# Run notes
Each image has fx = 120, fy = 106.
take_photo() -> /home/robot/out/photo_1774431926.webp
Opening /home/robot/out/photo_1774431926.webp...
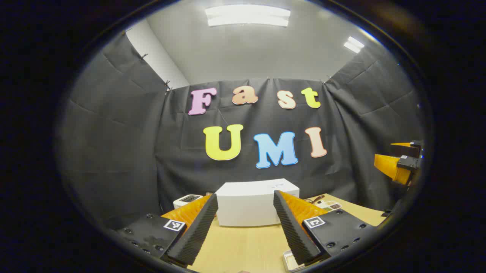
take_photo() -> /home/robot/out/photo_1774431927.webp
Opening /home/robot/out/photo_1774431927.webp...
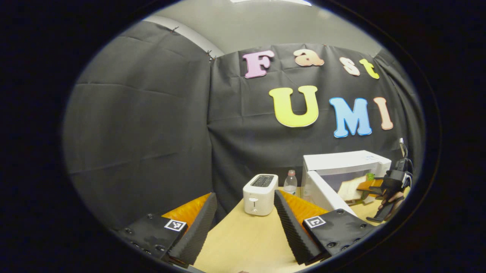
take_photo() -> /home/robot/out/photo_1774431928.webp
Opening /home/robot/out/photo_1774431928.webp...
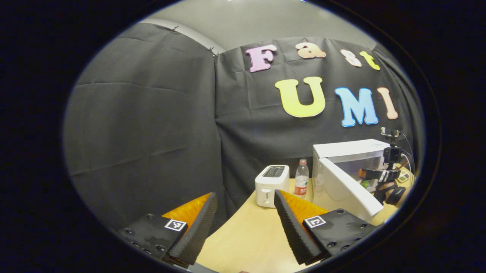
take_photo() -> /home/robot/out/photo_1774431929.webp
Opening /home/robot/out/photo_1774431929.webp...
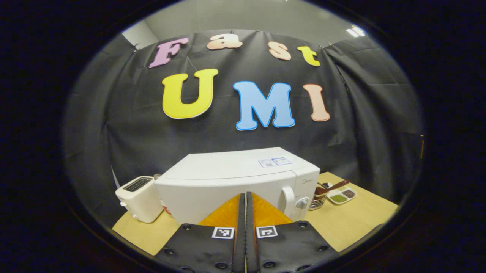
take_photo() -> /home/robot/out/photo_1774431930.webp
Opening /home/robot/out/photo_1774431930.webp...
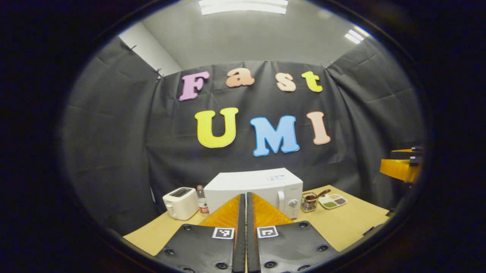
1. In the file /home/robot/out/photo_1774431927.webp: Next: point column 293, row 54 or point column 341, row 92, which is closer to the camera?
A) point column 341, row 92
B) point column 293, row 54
A)
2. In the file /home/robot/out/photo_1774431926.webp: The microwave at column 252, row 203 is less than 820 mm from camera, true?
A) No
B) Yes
B)
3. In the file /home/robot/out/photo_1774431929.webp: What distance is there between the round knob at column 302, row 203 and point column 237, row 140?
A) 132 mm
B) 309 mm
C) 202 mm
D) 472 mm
D)
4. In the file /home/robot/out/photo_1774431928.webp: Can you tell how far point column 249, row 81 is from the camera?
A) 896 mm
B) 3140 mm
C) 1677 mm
A)
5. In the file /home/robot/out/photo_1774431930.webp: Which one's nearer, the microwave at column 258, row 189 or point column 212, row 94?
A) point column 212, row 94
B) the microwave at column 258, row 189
B)
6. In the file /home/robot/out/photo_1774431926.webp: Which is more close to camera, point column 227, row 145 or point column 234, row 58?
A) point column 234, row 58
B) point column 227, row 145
B)
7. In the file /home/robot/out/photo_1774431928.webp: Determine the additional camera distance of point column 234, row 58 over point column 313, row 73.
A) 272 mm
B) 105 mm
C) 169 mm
A)
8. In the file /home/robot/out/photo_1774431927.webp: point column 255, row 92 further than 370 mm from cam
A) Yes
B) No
A)
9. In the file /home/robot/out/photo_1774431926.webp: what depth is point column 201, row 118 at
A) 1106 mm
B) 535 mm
A)
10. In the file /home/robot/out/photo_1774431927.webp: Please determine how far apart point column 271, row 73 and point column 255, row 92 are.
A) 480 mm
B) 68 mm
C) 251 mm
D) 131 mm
C)
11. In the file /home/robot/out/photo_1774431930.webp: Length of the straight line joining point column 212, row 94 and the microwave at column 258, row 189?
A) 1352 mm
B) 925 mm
B)
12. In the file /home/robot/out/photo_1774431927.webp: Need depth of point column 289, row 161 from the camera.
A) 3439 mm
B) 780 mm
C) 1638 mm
B)
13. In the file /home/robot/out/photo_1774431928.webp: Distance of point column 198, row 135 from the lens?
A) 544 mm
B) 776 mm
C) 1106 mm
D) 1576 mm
B)
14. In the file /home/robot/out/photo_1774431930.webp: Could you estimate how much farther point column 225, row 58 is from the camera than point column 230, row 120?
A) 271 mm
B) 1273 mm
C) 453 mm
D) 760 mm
B)
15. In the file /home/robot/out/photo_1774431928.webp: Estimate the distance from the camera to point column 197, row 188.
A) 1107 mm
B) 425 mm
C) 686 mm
C)
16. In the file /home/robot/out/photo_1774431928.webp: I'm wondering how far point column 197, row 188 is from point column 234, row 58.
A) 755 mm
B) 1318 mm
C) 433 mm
B)
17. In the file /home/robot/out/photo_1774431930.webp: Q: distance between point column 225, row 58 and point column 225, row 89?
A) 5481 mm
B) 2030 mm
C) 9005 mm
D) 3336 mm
B)
